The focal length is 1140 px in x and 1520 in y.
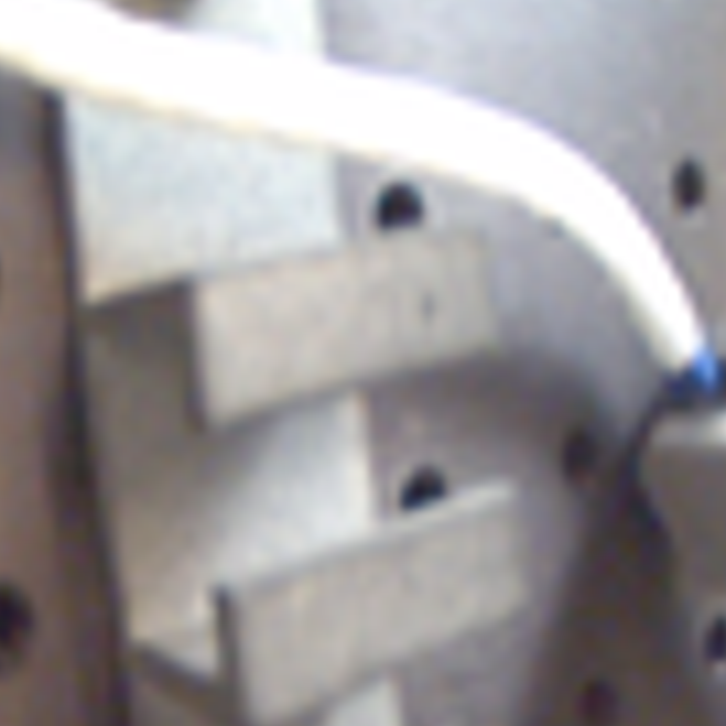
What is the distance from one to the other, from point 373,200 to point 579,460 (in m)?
0.041

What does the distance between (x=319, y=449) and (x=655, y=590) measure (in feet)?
0.181

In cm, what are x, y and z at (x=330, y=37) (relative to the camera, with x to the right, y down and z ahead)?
(-0.4, -2.7, 12.2)

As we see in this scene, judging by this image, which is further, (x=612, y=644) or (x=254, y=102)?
(x=612, y=644)

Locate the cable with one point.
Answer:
(406, 146)

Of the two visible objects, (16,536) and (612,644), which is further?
(612,644)

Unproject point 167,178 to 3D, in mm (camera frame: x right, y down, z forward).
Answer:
(-19, -13, 109)

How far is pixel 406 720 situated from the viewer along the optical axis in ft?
0.413

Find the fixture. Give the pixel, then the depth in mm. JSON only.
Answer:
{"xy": [265, 514], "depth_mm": 114}

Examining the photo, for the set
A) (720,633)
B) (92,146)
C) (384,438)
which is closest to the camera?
(92,146)

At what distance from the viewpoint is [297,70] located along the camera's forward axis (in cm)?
10.3

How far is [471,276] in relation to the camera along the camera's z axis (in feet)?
0.319

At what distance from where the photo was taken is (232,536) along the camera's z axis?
11.2 cm

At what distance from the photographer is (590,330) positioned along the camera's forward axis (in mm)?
142

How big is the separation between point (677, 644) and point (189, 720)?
0.239ft

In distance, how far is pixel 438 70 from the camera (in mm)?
130

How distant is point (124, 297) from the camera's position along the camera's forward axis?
0.308 ft

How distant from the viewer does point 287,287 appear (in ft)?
0.289
